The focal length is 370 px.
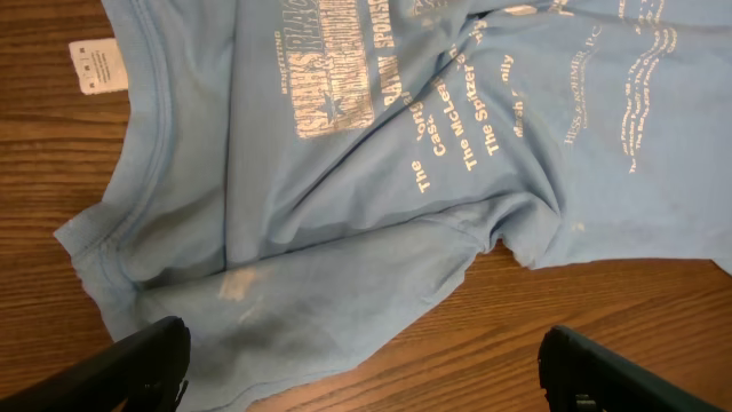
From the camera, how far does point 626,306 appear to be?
324 millimetres

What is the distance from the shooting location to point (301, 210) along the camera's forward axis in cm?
23.4

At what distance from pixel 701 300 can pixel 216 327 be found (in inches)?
16.85

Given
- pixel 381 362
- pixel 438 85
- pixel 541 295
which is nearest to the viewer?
pixel 438 85

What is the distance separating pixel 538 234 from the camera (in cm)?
28.5

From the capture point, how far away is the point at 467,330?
0.28 metres

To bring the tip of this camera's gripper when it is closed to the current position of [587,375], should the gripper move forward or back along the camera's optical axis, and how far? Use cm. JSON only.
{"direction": "back", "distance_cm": 1.9}

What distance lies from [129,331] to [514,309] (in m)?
0.27

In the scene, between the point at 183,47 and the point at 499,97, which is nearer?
the point at 183,47

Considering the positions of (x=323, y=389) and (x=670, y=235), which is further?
(x=670, y=235)

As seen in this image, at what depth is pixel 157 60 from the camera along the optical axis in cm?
20.1

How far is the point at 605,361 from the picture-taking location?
72 mm

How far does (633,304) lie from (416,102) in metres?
0.27

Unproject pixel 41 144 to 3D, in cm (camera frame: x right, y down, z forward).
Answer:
(-17.1, -3.3, 19.2)

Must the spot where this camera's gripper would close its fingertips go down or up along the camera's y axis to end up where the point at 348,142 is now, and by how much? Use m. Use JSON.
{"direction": "up", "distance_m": 0.075}

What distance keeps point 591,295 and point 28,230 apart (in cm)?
39.4

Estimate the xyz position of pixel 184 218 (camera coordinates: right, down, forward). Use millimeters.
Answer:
(-107, 6, 216)

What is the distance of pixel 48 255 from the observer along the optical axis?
20.1cm

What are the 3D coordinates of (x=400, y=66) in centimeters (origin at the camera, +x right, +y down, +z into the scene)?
(2.1, -9.0, 23.8)

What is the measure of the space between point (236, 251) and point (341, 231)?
6.6 centimetres

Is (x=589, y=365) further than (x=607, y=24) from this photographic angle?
No

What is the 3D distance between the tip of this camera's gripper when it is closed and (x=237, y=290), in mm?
144

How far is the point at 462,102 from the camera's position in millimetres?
253

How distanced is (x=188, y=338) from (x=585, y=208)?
0.979 feet

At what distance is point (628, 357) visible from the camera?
0.34m

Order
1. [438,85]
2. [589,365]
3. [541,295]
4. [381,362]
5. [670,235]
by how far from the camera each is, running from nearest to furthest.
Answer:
[589,365] < [438,85] < [381,362] < [541,295] < [670,235]

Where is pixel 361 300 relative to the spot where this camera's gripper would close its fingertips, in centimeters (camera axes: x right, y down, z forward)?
(-0.3, 2.7, 14.6)
